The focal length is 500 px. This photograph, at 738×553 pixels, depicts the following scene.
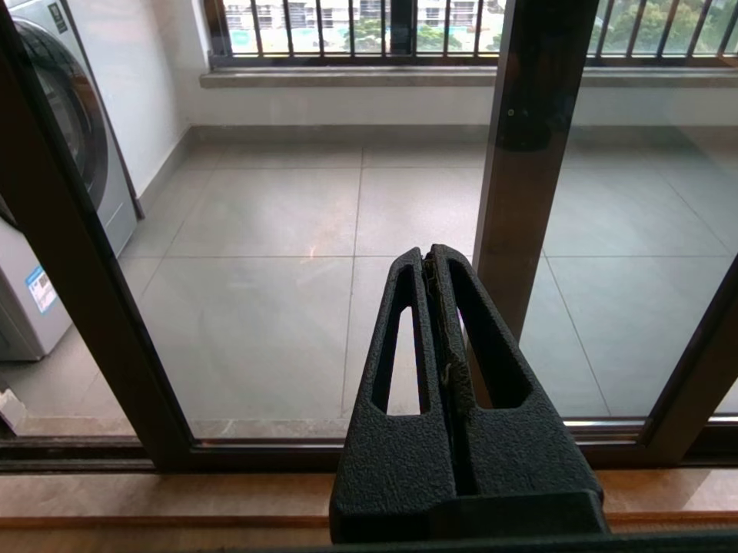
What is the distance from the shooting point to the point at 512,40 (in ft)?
1.545

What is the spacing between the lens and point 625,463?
34.60 inches

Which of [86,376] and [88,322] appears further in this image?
[86,376]

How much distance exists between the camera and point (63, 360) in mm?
1211

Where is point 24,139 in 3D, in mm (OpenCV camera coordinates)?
(-370, -148, 540)

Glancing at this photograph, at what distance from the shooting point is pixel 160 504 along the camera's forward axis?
933 mm

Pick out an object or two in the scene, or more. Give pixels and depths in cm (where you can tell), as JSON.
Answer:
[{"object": "wooden sill", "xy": [124, 491], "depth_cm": 95.6}, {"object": "door glass", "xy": [263, 307]}]

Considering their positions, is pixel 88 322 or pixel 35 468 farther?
pixel 35 468

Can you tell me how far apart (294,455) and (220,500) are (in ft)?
0.525

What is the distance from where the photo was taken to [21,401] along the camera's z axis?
1.097 meters

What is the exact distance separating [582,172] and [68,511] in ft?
3.454

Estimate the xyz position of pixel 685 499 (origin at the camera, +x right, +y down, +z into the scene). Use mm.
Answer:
(572, 404, 853)

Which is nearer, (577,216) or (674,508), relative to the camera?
(577,216)

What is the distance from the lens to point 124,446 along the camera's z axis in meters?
0.997

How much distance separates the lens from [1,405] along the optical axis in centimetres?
102.8

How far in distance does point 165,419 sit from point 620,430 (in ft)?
2.621

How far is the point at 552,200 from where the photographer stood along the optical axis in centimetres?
57.0

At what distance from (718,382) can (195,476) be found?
92.8 centimetres
